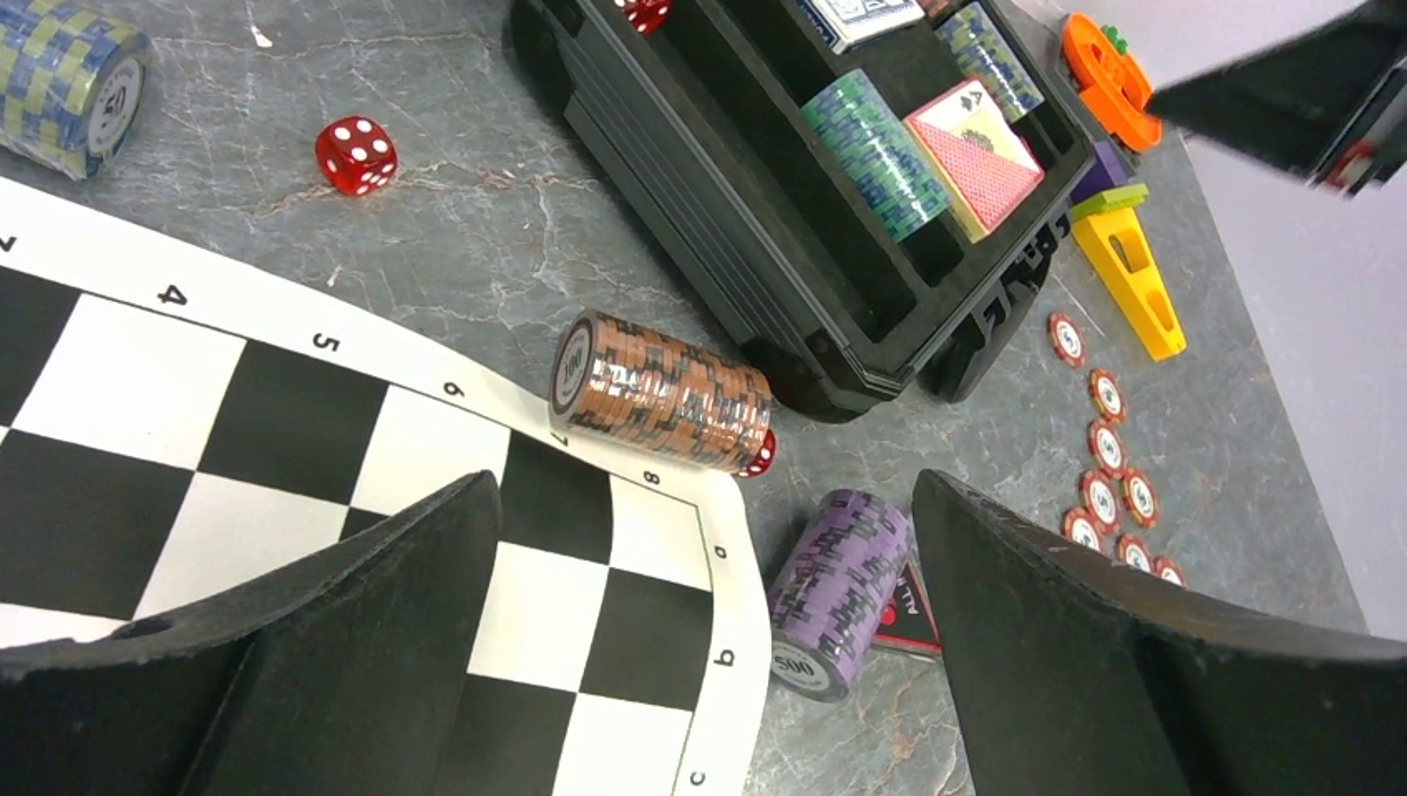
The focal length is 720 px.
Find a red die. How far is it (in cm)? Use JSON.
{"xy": [354, 150], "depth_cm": 21.5}
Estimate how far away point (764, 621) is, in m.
0.236
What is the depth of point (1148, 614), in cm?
7.7
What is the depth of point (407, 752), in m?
0.103
